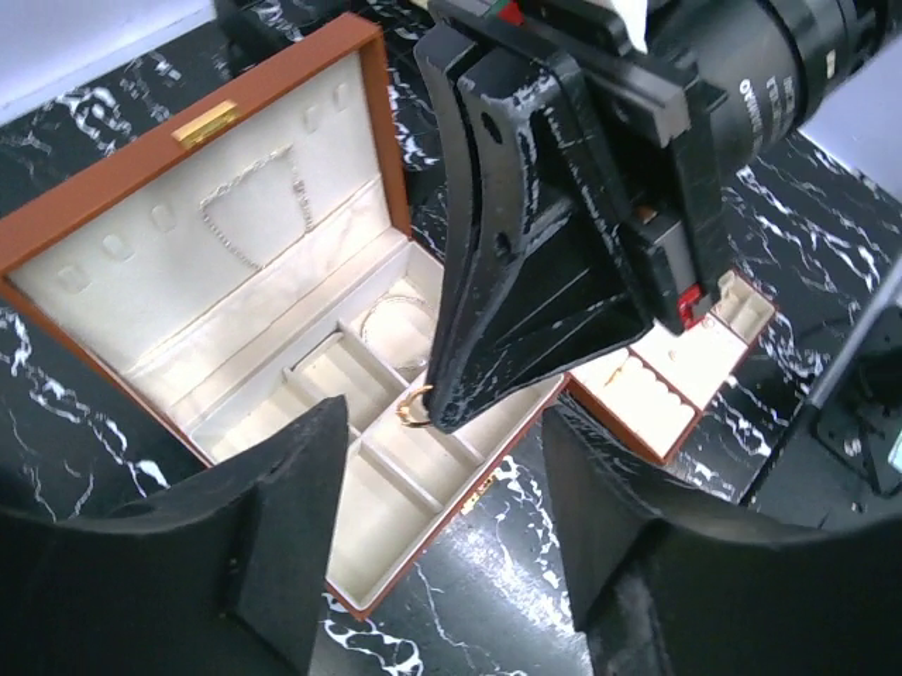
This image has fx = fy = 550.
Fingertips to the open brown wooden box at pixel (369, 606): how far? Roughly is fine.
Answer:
It's 25 cm.
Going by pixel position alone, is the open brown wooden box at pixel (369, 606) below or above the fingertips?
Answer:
The open brown wooden box at pixel (369, 606) appears below the fingertips in the image.
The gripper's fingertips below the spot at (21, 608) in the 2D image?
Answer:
No.
